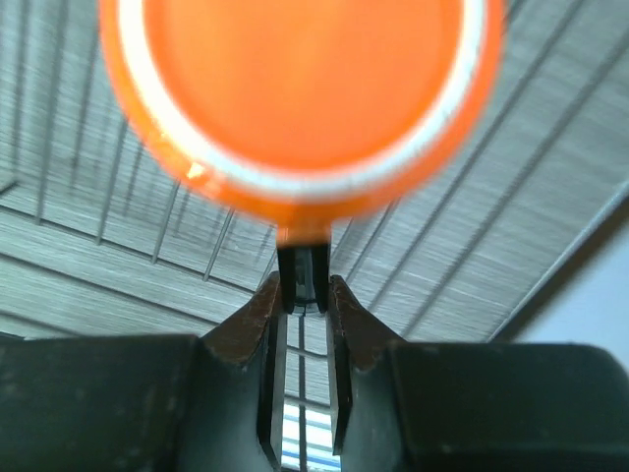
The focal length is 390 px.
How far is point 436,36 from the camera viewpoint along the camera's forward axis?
0.10 m

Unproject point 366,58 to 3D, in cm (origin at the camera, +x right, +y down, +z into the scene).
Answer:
(1.3, -4.6, 9.9)

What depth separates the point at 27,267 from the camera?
0.24m

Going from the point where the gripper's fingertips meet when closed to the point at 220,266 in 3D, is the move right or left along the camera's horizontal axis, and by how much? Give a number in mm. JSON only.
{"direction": "left", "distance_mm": 58}

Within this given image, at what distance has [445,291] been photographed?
0.851 ft

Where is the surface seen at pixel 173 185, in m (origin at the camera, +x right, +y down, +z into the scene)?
(-0.080, -0.028, 0.215)

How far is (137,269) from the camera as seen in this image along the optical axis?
0.24m

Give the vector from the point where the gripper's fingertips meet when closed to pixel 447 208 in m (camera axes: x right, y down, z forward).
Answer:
(0.081, -0.034, 0.078)

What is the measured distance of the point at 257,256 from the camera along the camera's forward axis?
0.24 m

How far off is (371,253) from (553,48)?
142 mm

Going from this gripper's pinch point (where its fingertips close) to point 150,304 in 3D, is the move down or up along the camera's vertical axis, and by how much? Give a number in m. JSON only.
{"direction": "down", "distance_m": 0.028}

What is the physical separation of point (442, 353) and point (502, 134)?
0.20 m

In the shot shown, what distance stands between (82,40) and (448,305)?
0.26 metres

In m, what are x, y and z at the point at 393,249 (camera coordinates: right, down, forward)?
(0.048, 0.009, 0.240)

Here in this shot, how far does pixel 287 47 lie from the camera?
9.6 centimetres

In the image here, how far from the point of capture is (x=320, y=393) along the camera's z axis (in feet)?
1.02

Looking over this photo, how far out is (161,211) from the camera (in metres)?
0.22

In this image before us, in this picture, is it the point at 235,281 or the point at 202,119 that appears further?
the point at 235,281

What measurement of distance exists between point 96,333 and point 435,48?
0.912 ft

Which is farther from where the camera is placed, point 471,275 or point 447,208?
point 471,275

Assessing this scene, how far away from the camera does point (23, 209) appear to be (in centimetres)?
22.0

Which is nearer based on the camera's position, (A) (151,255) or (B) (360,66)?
(B) (360,66)

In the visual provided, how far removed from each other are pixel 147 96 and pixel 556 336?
0.28 m

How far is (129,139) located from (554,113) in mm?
224

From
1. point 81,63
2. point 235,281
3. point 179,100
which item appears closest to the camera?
point 179,100

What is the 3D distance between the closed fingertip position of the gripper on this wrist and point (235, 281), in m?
0.11

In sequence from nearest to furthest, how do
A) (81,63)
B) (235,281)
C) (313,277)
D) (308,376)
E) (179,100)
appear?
(179,100)
(313,277)
(81,63)
(235,281)
(308,376)
